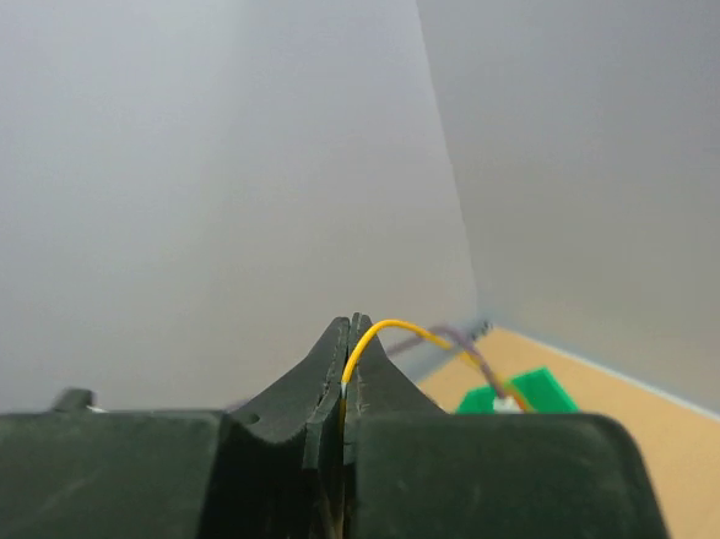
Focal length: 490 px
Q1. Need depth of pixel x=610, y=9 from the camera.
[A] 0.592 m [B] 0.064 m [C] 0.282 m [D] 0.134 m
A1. [A] 0.592 m

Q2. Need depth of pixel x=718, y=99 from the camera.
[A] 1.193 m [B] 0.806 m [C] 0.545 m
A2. [C] 0.545 m

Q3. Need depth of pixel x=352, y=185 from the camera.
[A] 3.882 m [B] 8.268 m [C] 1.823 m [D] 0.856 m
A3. [D] 0.856 m

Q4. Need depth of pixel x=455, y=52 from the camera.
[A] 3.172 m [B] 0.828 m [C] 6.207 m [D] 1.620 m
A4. [B] 0.828 m

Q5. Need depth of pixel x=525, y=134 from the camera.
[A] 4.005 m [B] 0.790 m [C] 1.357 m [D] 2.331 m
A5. [B] 0.790 m

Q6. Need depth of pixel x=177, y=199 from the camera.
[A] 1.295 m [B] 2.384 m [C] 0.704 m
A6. [C] 0.704 m

